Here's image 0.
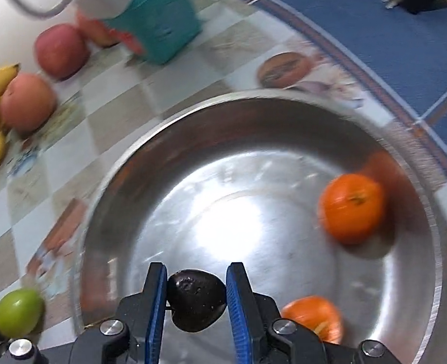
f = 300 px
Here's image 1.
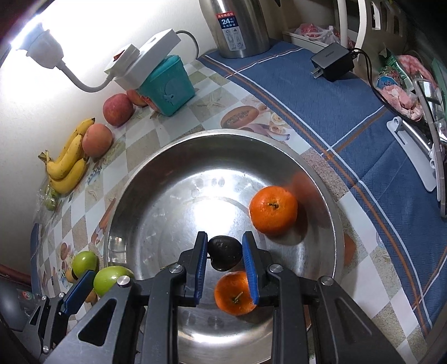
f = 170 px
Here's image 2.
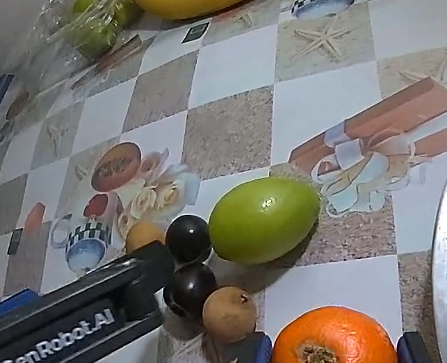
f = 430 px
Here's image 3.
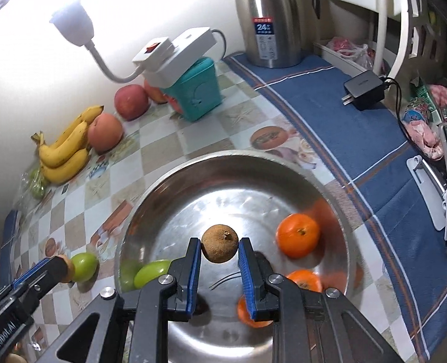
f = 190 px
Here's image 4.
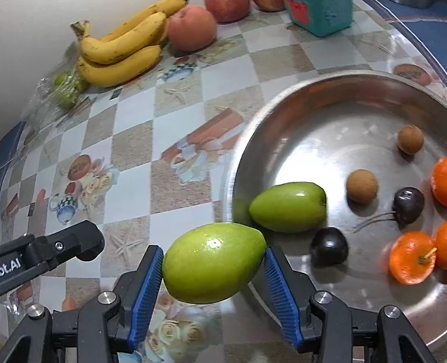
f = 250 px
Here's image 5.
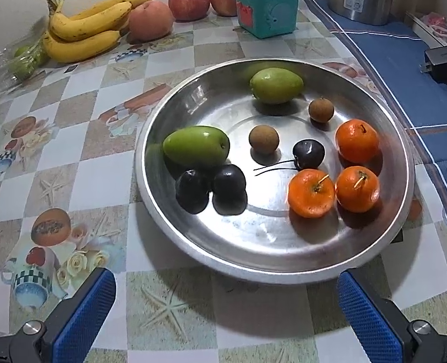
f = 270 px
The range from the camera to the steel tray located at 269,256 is 187 mm.
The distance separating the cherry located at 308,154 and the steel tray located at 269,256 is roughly 90 mm.
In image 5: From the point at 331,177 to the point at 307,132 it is 54 mm.
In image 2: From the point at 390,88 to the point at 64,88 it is 355 mm.
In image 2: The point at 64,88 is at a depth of 446 mm.
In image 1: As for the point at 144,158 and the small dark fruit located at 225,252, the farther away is the point at 144,158.
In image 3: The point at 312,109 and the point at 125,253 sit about 320 mm from each other.
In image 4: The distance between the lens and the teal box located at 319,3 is 214 mm.
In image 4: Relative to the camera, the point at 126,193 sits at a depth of 257 mm.
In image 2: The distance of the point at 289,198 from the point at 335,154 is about 48 mm.
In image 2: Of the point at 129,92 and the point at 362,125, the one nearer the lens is the point at 362,125.
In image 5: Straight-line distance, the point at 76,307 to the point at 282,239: 155 mm.
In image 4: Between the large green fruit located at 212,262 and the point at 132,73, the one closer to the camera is the large green fruit located at 212,262.
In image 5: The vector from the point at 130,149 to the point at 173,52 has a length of 182 mm.
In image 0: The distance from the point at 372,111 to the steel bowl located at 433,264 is 123 mm.
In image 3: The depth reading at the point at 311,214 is 173 mm.
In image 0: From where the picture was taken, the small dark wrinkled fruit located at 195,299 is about 119 mm away.
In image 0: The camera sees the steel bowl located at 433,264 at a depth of 128 mm.
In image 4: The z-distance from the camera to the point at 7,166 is 452 mm.
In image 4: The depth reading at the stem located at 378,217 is 165 mm.
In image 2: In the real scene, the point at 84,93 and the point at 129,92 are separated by 78 mm, point to point.
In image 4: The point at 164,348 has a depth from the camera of 174 mm.
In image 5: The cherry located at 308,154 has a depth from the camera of 216 mm.
